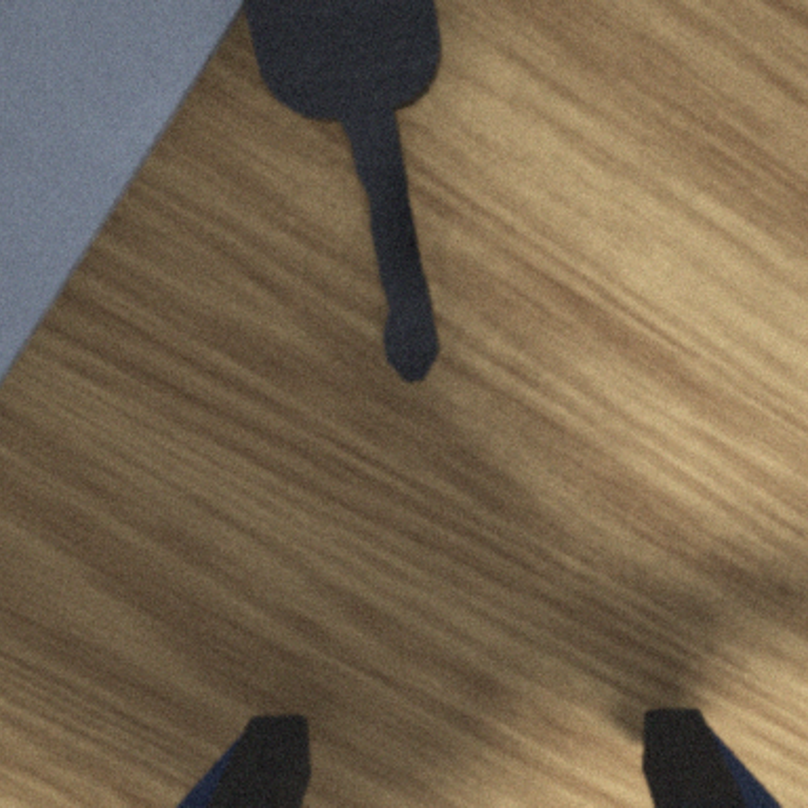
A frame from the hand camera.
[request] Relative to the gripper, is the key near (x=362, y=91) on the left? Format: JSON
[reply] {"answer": true}
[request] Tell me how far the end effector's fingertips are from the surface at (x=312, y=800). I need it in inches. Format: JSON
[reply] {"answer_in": 1.1}
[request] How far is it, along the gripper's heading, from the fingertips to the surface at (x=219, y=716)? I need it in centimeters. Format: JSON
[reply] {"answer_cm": 0.5}
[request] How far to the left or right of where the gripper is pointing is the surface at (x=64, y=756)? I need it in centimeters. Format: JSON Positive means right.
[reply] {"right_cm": -5.9}
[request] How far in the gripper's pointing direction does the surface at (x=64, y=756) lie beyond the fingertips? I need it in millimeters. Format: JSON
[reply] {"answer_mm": 6}
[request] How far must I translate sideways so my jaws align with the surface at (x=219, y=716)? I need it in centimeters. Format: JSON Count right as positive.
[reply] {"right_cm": -3.6}
